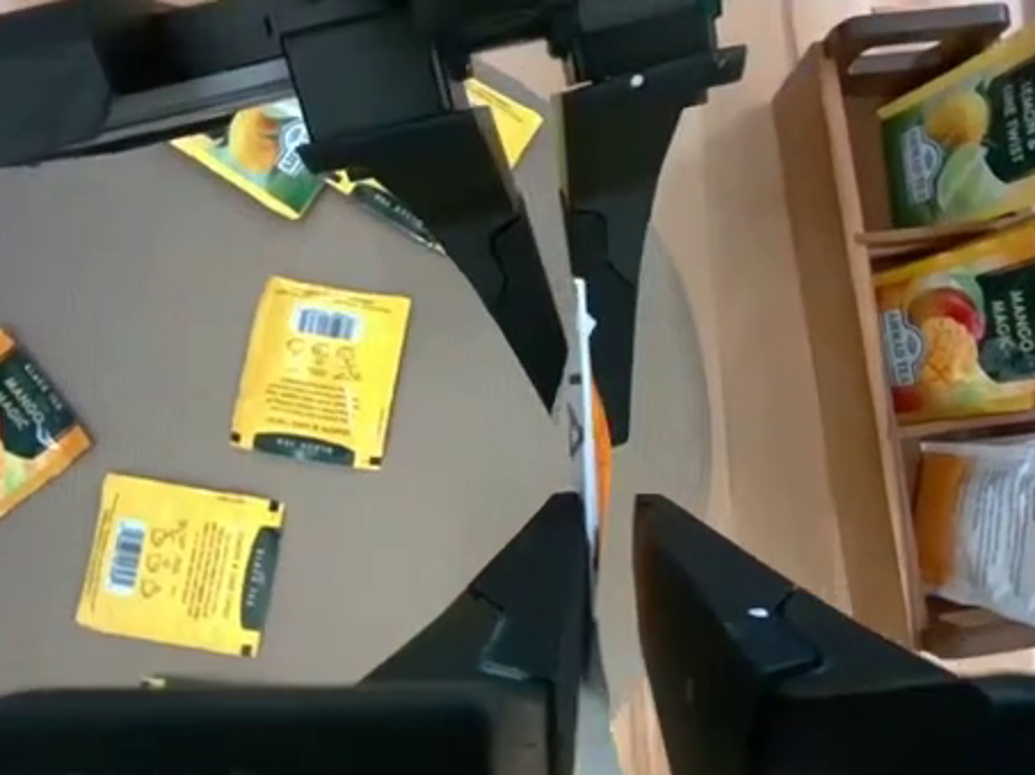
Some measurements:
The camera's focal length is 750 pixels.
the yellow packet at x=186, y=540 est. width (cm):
8
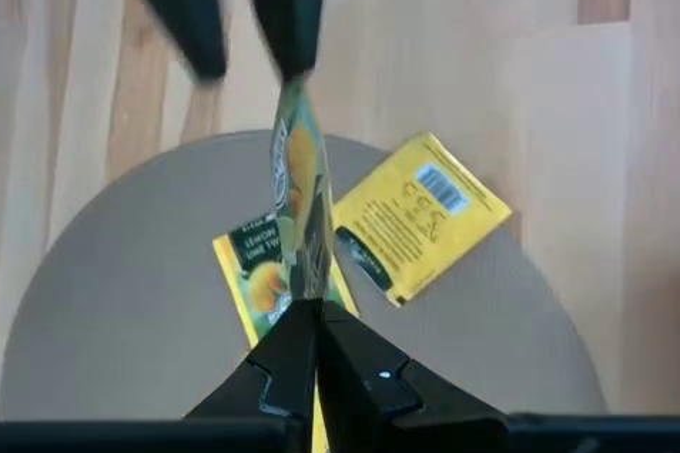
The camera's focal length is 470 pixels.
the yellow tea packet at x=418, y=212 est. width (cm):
7
